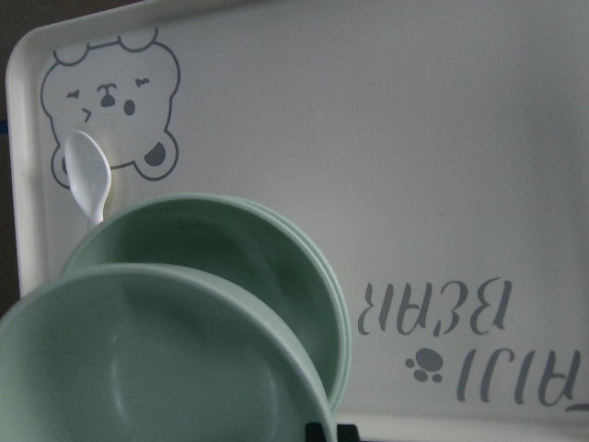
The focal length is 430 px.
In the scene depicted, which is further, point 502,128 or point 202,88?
point 202,88

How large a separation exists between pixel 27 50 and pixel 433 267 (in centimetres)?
30.7

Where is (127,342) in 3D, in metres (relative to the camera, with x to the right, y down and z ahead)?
(-0.075, 0.055, 0.190)

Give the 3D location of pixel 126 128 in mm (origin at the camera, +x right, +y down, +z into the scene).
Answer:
(-113, -61, 284)

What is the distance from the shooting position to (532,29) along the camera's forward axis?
21.7 centimetres

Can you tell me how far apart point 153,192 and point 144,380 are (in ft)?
0.420

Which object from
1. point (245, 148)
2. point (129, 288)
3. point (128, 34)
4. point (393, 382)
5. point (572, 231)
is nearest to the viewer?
point (129, 288)

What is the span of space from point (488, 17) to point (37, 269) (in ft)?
1.074

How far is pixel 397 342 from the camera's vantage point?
0.238m

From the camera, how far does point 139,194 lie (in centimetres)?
28.2

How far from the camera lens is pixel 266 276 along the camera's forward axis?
0.819 ft

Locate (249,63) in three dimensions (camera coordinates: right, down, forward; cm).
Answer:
(-2.8, -9.5, 25.9)

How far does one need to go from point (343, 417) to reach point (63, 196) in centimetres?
23.7

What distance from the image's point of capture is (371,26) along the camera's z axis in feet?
0.785

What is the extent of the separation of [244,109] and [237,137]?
18mm

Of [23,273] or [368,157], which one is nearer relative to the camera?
[368,157]

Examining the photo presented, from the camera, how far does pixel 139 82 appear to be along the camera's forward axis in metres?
0.281

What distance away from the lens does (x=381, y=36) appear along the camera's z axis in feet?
0.780

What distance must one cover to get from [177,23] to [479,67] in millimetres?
185

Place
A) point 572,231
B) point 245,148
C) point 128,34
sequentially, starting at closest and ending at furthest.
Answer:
point 572,231 → point 245,148 → point 128,34

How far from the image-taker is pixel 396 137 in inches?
9.32

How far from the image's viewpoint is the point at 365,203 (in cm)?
24.2
